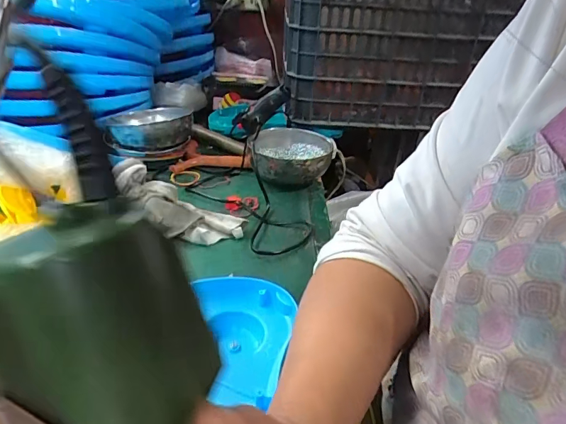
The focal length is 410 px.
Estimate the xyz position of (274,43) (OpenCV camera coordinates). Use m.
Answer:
(-0.022, -0.448, 1.078)

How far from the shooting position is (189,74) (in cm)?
86.4

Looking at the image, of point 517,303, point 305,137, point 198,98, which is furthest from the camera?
point 198,98

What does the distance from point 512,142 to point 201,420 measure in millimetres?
205

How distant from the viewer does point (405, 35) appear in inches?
25.58

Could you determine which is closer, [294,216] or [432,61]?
[294,216]

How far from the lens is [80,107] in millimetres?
660

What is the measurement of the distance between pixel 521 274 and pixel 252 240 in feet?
1.292

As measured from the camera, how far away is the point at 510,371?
0.180 m

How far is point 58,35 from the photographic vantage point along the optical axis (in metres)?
0.585

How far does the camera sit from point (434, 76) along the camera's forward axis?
0.697 m

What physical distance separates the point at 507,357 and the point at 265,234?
398 millimetres

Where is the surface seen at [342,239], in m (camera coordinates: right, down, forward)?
(0.050, 0.023, 0.338)

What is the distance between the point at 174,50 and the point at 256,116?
25.8 cm

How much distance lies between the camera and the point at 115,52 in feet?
2.167

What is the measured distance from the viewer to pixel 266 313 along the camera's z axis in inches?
15.28

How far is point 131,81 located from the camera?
2.313 ft

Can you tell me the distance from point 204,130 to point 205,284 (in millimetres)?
428

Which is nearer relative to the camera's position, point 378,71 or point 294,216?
point 294,216

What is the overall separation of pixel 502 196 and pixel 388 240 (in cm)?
10.7

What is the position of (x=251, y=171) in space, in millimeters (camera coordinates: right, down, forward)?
(-56, -71, 713)

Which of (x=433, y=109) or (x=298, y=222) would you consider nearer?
(x=298, y=222)

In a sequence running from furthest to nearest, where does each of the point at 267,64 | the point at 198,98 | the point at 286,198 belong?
the point at 267,64
the point at 198,98
the point at 286,198
